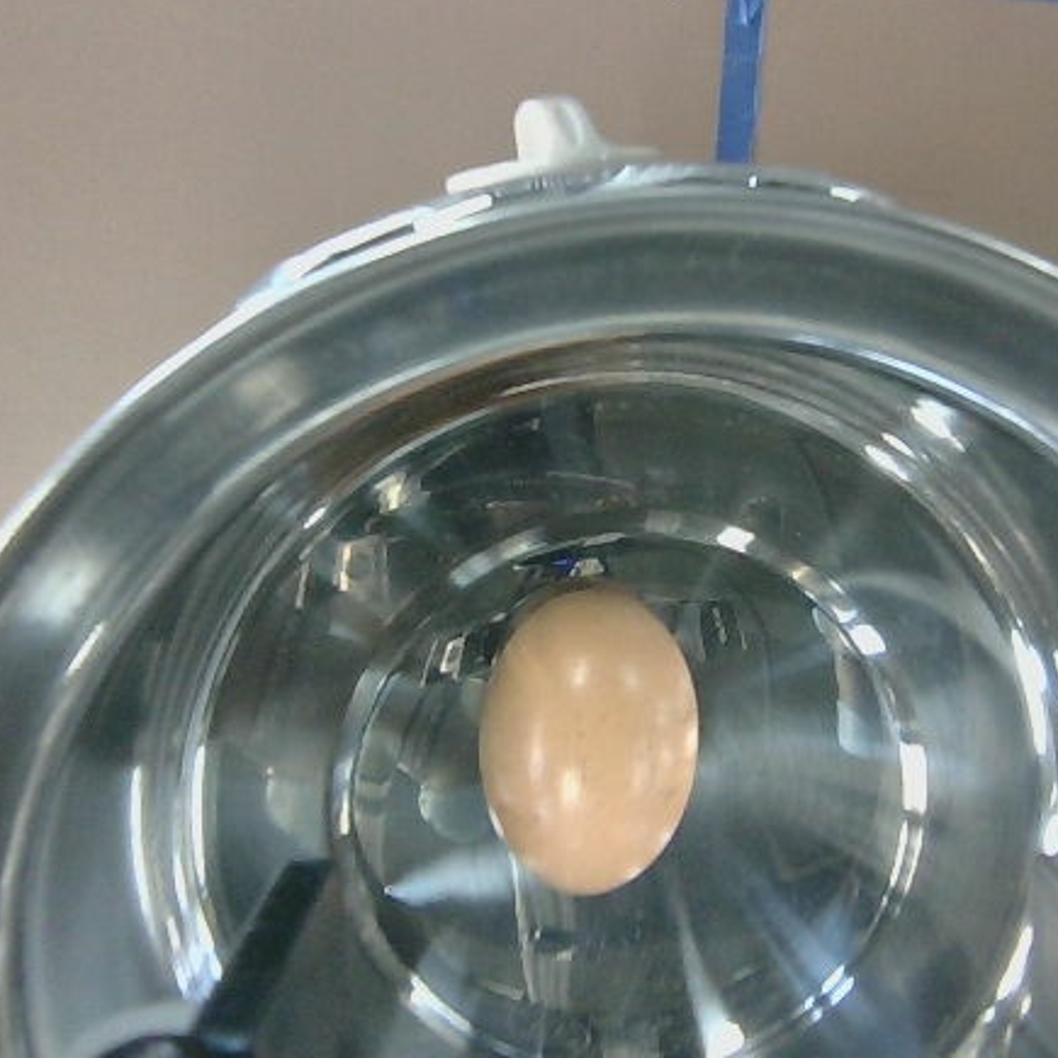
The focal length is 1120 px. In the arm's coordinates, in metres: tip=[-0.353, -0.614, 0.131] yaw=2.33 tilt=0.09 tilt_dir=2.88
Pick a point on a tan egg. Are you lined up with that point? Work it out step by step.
Tan egg: pixel (589, 730)
Spot straight below the gripper: (640, 770)
Gap right in the picture ≈ -0.009 m
Gap up in the picture ≈ 0.008 m
Picture right, in the arm's axes = (cos(yaw), sin(yaw)) = (cos(2.33), sin(2.33)) = (-0.688, 0.725)
Picture up, in the arm's axes = (-sin(yaw), cos(yaw)) = (-0.725, -0.688)
Move = gap right * picture right + gap up * picture up = -0.009 * (-0.688, 0.725) + 0.008 * (-0.725, -0.688) = (0.000, -0.012) m
New position = tip + move = (-0.353, -0.614) + (0.000, -0.012) = (-0.353, -0.626) m
Length of the move = sqrt(0.000^2 + (-0.012)^2) = 0.012 m
Lined up (within 0.02 m)? 0.012 < 0.02, so yes
